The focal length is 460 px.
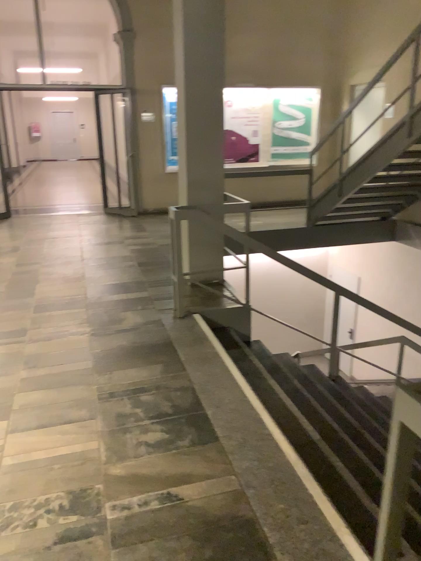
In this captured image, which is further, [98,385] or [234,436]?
[98,385]

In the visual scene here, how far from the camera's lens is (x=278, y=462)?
2.17 metres

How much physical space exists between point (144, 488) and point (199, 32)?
3.62 metres

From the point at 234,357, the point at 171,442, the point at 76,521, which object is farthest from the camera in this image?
the point at 234,357

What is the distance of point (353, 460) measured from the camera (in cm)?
264

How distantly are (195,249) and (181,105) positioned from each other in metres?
1.34

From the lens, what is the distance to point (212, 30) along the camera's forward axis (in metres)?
3.99

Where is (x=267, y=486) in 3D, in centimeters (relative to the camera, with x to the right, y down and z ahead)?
(25, 92, 201)

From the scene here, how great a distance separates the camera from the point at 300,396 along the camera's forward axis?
3.29 meters

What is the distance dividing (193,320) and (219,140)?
1716 millimetres

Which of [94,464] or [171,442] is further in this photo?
[171,442]

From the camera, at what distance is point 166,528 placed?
1.81 meters

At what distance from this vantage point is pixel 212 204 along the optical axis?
4.44 metres

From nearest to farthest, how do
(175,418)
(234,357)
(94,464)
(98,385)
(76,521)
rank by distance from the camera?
(76,521)
(94,464)
(175,418)
(98,385)
(234,357)

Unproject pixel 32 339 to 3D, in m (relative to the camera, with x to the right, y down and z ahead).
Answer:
(-1.31, 0.48, 3.44)

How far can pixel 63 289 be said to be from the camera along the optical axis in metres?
4.52

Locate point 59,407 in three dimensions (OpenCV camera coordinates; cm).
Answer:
(-84, 74, 259)

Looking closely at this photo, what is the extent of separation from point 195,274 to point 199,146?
1184mm

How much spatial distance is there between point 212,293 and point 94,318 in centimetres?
112

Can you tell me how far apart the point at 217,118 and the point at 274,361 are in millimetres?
2225

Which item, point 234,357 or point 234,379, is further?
point 234,357

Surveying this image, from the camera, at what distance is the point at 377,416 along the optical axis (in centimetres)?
360

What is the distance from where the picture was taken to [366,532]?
1.90m
